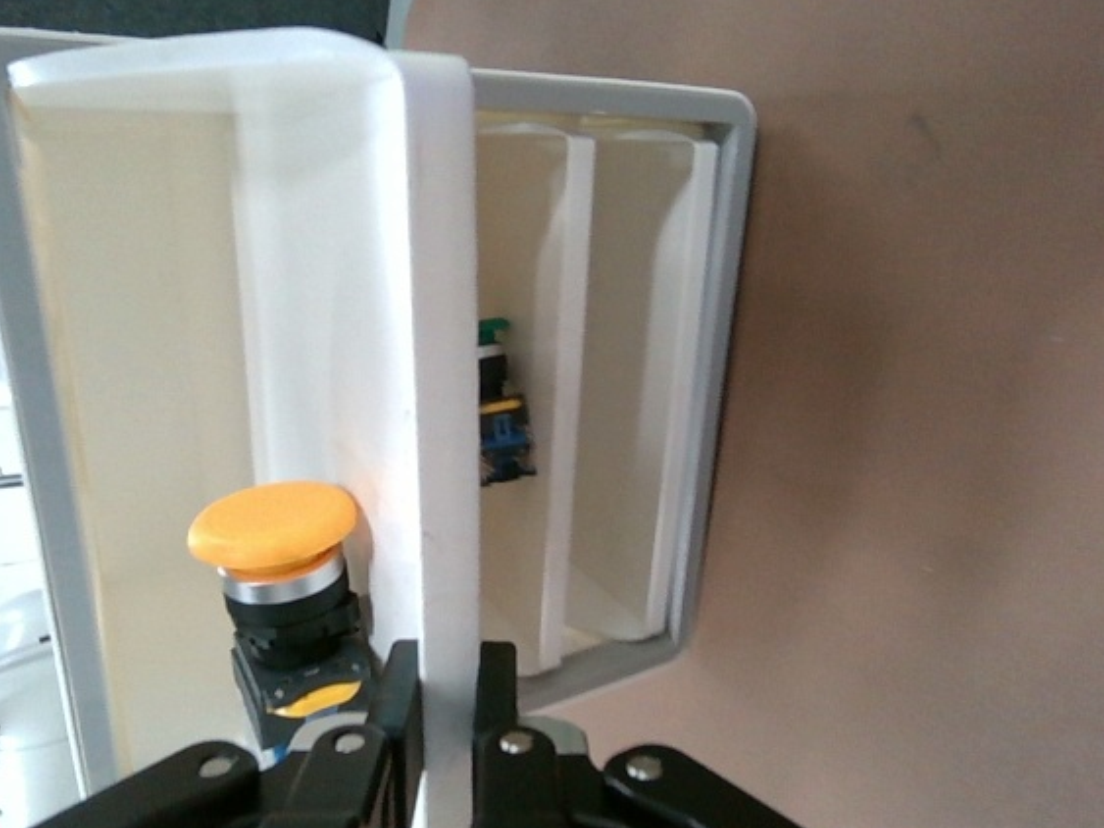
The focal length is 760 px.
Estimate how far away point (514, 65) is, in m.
0.505
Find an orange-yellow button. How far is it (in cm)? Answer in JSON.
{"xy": [273, 530], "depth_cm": 19.7}
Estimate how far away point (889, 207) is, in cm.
28.1
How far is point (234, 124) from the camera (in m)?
0.224
